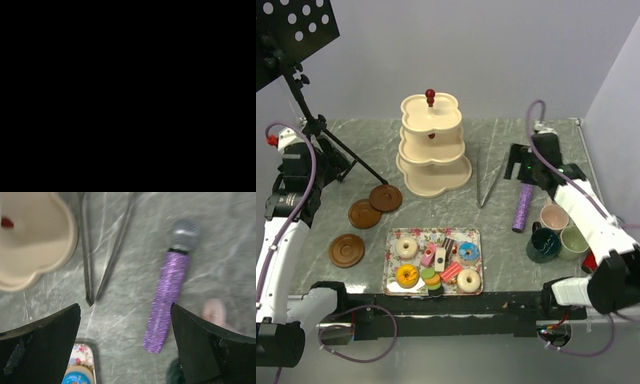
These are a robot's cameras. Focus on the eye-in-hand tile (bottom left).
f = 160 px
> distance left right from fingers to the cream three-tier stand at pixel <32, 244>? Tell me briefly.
210 mm to the left.
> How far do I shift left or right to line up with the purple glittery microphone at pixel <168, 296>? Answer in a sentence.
It comes to 69 mm to the right.
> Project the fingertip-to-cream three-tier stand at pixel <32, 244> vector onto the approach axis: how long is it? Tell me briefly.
About 204 mm, forward only.
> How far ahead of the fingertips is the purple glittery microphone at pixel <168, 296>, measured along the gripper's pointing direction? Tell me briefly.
Something like 81 mm.
